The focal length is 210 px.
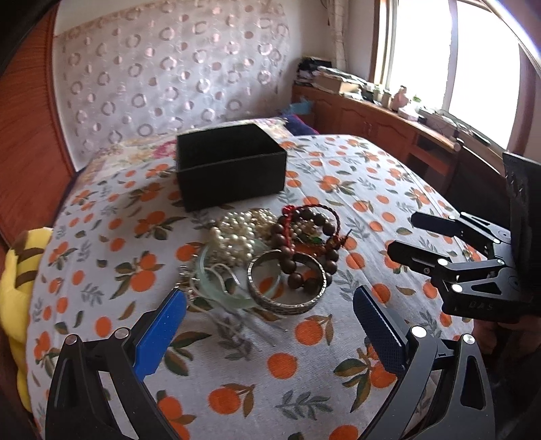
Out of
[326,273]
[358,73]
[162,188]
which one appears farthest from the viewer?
[358,73]

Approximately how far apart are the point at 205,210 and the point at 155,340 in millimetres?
187

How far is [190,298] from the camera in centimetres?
15.8

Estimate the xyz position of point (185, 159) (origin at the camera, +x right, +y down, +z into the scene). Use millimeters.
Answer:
(-132, -110, 293)

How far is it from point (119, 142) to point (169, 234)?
213.0cm

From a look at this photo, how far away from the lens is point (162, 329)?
78 mm

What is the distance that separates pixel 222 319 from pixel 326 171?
0.265m

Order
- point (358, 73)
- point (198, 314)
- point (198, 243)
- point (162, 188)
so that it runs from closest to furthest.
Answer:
1. point (198, 314)
2. point (198, 243)
3. point (162, 188)
4. point (358, 73)

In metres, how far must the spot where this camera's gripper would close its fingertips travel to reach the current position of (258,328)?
0.044

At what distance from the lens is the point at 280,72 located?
68.88 inches

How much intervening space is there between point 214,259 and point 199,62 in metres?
2.106

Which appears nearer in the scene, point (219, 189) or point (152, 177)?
point (219, 189)

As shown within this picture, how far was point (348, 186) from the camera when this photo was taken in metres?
0.289

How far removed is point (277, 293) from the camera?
0.555 ft

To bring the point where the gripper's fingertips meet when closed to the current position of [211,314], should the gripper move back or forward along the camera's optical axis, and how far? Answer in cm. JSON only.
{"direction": "forward", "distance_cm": 2.2}

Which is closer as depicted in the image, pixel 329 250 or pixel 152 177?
pixel 329 250

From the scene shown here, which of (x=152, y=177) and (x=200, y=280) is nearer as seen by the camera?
(x=200, y=280)

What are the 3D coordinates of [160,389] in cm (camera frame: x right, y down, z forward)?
(-8.1, 11.7, 10.3)

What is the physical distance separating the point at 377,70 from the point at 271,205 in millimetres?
2094

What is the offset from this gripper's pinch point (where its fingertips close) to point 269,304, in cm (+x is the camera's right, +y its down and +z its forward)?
(0.0, 1.6, 0.6)

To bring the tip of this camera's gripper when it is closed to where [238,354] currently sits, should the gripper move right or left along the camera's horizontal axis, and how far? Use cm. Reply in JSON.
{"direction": "left", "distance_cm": 2.3}

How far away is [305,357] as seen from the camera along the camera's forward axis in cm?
13.1

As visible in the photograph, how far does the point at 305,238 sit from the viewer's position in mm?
209

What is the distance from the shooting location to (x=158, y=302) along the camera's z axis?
0.508ft

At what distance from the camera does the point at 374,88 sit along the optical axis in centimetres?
137.6

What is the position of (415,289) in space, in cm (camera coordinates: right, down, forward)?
(14.9, 6.0, 17.0)

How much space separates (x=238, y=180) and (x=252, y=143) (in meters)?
0.121
